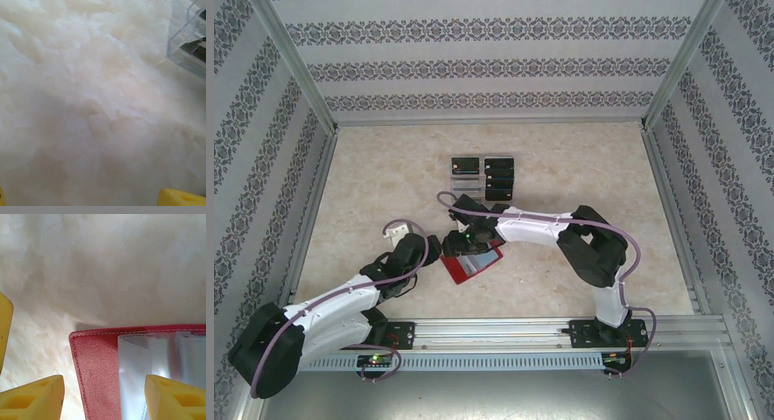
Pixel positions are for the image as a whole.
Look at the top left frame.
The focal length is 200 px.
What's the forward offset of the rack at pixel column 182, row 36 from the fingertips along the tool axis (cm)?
About 17.5cm

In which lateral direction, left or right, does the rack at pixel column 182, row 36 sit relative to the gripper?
Right

